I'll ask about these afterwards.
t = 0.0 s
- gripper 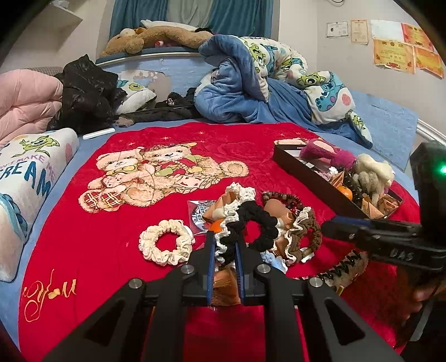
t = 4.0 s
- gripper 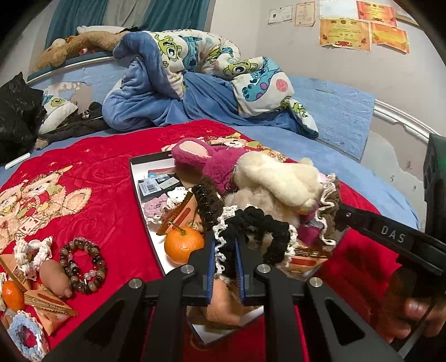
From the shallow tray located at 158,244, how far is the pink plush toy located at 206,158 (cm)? ~13.9 cm
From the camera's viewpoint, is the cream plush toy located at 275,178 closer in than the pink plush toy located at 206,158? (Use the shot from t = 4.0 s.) Yes
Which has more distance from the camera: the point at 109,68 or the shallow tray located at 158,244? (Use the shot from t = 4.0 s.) The point at 109,68
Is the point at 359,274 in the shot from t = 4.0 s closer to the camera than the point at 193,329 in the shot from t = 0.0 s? No
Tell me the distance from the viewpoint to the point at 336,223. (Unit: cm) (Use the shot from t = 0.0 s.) ~14.1 cm
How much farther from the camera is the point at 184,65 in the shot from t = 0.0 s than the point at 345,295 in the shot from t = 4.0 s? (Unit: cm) 84.4 cm
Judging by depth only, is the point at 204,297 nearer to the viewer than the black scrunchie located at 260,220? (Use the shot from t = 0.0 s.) Yes
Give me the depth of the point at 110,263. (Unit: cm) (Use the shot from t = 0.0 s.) ~14.5 cm
